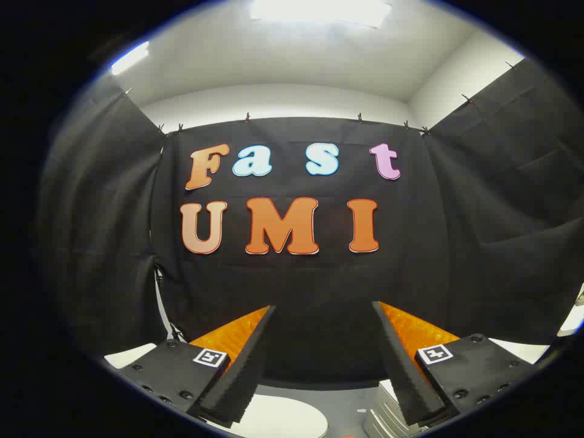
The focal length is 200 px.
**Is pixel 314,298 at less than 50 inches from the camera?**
yes

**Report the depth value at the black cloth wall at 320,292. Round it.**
roughly 40 inches

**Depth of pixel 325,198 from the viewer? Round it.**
roughly 43 inches

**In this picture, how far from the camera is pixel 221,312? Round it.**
roughly 41 inches

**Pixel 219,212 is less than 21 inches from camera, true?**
no

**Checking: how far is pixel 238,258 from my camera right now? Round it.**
roughly 42 inches

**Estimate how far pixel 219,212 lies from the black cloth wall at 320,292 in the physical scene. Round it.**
roughly 30 inches

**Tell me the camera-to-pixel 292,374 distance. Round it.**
roughly 37 inches

